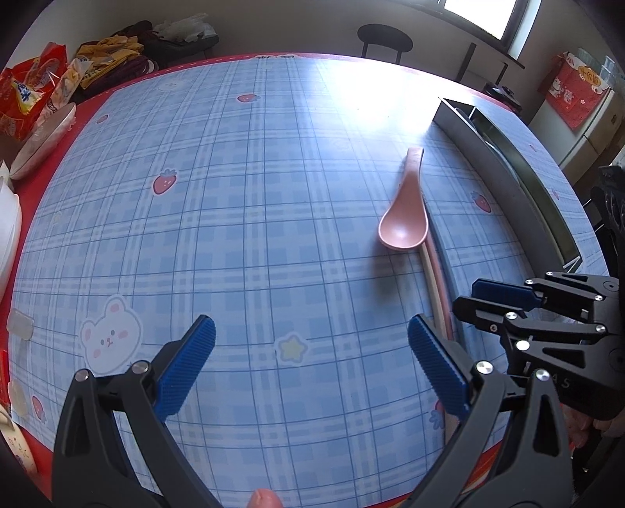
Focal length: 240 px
Q1. Work out whether pixel (509, 261) or pixel (216, 260) is the more distant one.
A1. pixel (509, 261)

Q2. Work out whether pixel (372, 139) or pixel (134, 257) is the more distant one.
A2. pixel (372, 139)

Q3. Work out whether pixel (190, 67) or pixel (243, 129) is the more distant one.
A3. pixel (190, 67)

Q4. distance from camera to pixel (305, 442), in millimetres?
A4. 110

Q5. Estimate the true distance between pixel (134, 257) and pixel (190, 67). Report lengths in millimetres.
A5. 418

Q6. Length of the straight line joining pixel (372, 139) and pixel (243, 129), in millimetres?
A6. 139

